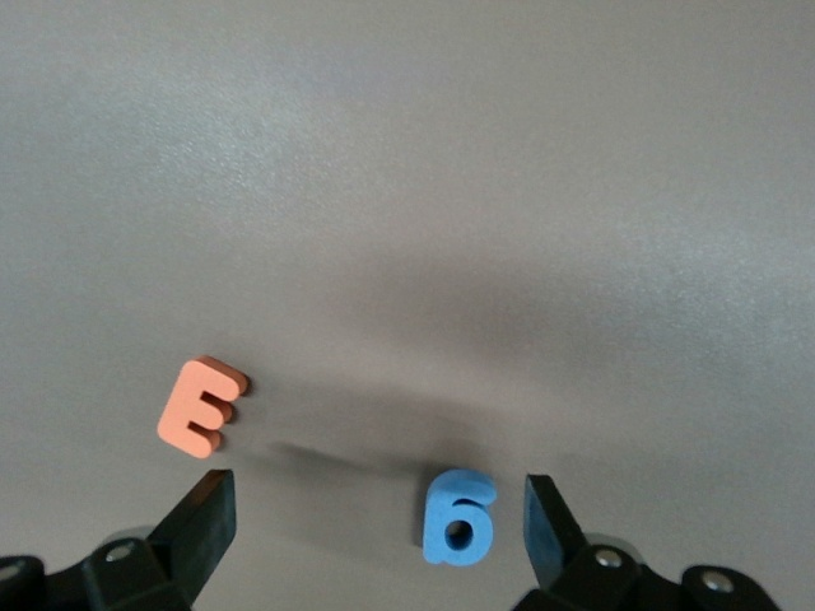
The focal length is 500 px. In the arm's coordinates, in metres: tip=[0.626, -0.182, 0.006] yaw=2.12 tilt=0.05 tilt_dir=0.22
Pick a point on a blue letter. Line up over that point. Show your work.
Blue letter: at (460, 495)
Spot straight below the gripper: (382, 481)
Offset right in the picture ≈ 0.026 m
Offset up in the picture ≈ -0.001 m
Picture right, in the arm's axes = (cos(yaw), sin(yaw)) = (cos(2.12), sin(2.12)) = (-0.522, 0.853)
Picture up, in the arm's axes = (-sin(yaw), cos(yaw)) = (-0.853, -0.522)
Move = offset right × picture right + offset up × picture up = 0.026 × (-0.522, 0.853) + (-0.001) × (-0.853, -0.522) = (-0.013, 0.023) m
Target = tip + move = (0.626, -0.182) + (-0.013, 0.023) = (0.613, -0.159) m
Distance to move = √((-0.013)² + 0.023²) = 0.026 m
Lined up to begin with (within 0.02 m)? 0.026 ≥ 0.02, so no
